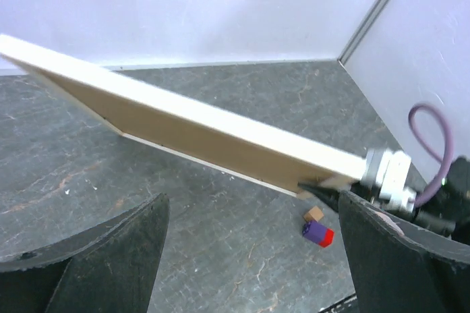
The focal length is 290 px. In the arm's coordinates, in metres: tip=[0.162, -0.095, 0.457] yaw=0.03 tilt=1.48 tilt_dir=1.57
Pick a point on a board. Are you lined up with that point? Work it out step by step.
Board: at (96, 90)
Where the gripper would land if lowered vertically: (179, 311)
Gap right in the image ≈ -0.141 m
Gap up in the image ≈ 0.179 m
Image right, in the arm's axes = (cos(yaw), sin(yaw)) = (cos(0.03), sin(0.03)) = (1.000, 0.030)
Image up, in the arm's axes = (-sin(yaw), cos(yaw)) = (-0.030, 1.000)
Move = gap right × image right + gap up × image up = -0.141 × (1.000, 0.030) + 0.179 × (-0.030, 1.000) = (-0.146, 0.175) m
New position = tip + move = (0.162, -0.095) + (-0.146, 0.175) = (0.016, 0.080) m
Distance to move = √((-0.146)² + 0.175²) = 0.228 m
Lined up (within 0.02 m)? 0.228 ≥ 0.02, so no
